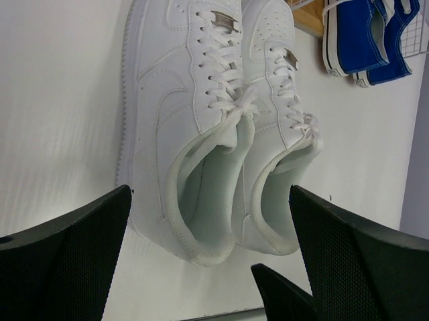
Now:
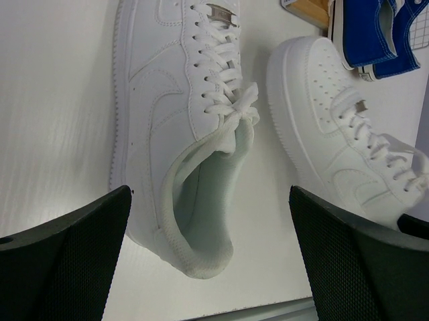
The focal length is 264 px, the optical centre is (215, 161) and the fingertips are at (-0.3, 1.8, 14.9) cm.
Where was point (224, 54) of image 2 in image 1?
[226, 56]
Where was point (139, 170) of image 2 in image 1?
[146, 164]
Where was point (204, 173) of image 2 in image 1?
[207, 170]
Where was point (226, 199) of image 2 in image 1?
[228, 193]
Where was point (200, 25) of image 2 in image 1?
[204, 29]
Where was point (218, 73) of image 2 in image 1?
[221, 73]
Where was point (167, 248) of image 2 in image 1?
[171, 236]
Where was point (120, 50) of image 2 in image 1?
[130, 53]
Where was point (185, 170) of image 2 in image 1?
[189, 164]
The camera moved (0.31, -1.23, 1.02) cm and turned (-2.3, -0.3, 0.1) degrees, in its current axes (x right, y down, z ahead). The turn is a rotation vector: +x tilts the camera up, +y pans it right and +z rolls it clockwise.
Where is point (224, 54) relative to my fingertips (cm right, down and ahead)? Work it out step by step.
Same point in image 1: (226, 56)
Lens distortion: small
With the camera's turn undone = (226, 56) rotated by (2.3, 0.3, -0.1) degrees = (227, 43)
Disparity in y = 43 - 54 = -11 px
Pixels from centre = 43 - 161 = -118 px
Depth = (focal length * move down - pixels from centre * move ahead) / disparity = (264 * (-1.23) - (-118) * 1.02) / (-11) = (-324.72 - (-120.36)) / (-11) = -204.36 / (-11) = 18.6 cm
Right of the camera = (x - centre x) * depth / focal length = (224 - 215) * 18.6 / 264 = 0.6 cm
Down from the camera = (y - centre y) * depth / focal length = (54 - 161) * 18.6 / 264 = -7.5 cm
From the fingertips = (right, down, depth) - fingertips = (0.6, -7.5, 18.6) - (-0.3, 1.8, 14.9) = (0.9, -9.3, 3.7) cm
Between the fingers? no
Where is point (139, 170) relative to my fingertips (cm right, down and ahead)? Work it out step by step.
Same point in image 1: (146, 164)
Lens distortion: small, but the shift is too small to rely on once the turn is undone
Estimated depth ≈ 18.2 cm
Right of the camera = (x - centre x) * depth / focal length = (139 - 215) * 18.2 / 264 = -5.2 cm
Down from the camera = (y - centre y) * depth / focal length = (170 - 161) * 18.2 / 264 = 0.6 cm
From the fingertips = (right, down, depth) - fingertips = (-5.2, 0.6, 18.2) - (-0.3, 1.8, 14.9) = (-4.9, -1.2, 3.3) cm
Between the fingers? no
